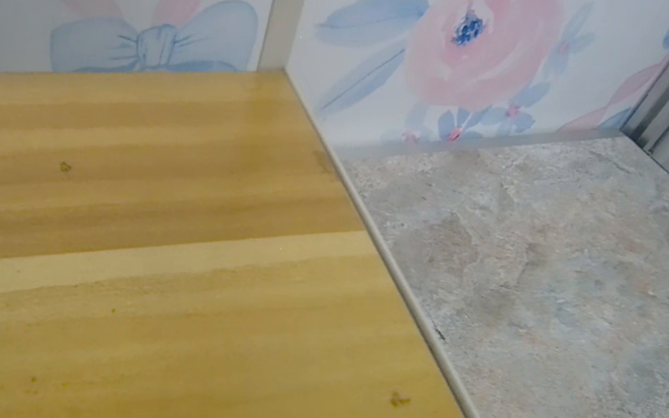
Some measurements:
Estimate the camera's range to the spot at pixel (494, 276).

425 millimetres

If I'm looking through this camera, how far away is the spot at pixel (594, 106)?

625 millimetres

Ranking the spot at pixel (134, 314) and the spot at pixel (467, 115) by distance from the camera, which comes out farther?

the spot at pixel (467, 115)

please estimate depth for the spot at pixel (308, 369)

135 millimetres

Say the depth of the spot at pixel (425, 284).

399 millimetres

Roughly how far is the spot at pixel (594, 106) from the spot at pixel (475, 236) in the actual scene?

253 millimetres

How far back from the lens is the spot at pixel (475, 236)?

449 millimetres

